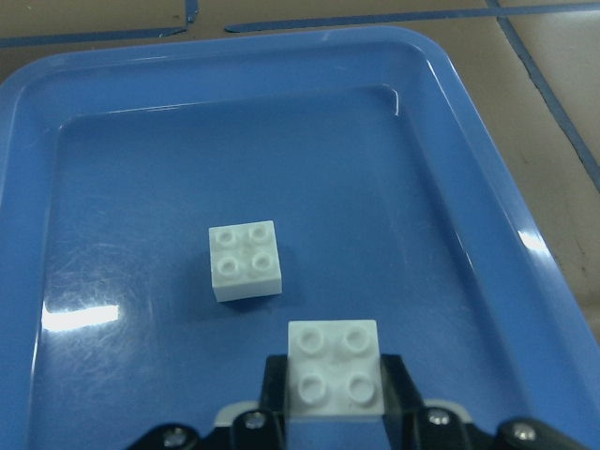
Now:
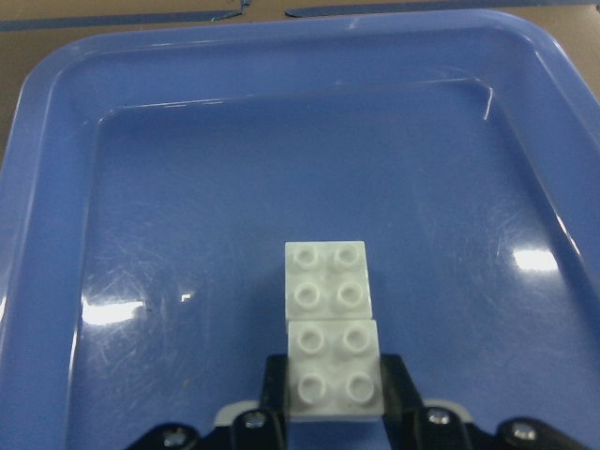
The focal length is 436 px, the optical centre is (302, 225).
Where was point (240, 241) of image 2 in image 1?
[179, 226]
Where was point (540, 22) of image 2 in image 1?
[447, 32]
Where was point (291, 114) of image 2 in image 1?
[226, 119]
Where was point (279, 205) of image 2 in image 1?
[213, 196]
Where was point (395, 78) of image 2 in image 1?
[315, 85]
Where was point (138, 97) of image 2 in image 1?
[93, 106]
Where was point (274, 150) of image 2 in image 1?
[210, 149]
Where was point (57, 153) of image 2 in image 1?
[23, 157]
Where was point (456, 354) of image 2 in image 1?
[350, 309]
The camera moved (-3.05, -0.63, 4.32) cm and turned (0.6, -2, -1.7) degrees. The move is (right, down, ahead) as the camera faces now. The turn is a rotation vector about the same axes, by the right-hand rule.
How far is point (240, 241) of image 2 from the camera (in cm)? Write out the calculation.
Same point in image 1: (179, 226)
Lens distortion: small
With the camera's turn undone = (179, 226) rotated by (-0.6, 2, 1.7) degrees = (195, 227)
Parallax in x = 195 - 240 = -45 px
Pixels from centre = 195 - 302 = -107 px
Depth = (focal length * move right - pixels from centre * move ahead) / parallax = (436 * (-3.05) - (-107) * 4.32) / (-45) = (-1329.8 - (-462.24)) / (-45) = -867.56 / (-45) = 19.3 cm
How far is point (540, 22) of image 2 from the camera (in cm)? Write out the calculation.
Same point in image 1: (447, 32)
Lens distortion: small
With the camera's turn undone = (447, 32) rotated by (-0.6, 2, 1.7) degrees = (469, 40)
Parallax in x = 469 - 540 = -71 px
Pixels from centre = 469 - 302 = 167 px
Depth = (focal length * move right - pixels from centre * move ahead) / parallax = (436 * (-3.05) - 167 * 4.32) / (-71) = (-1329.8 - 721.44) / (-71) = -2051.24 / (-71) = 28.9 cm
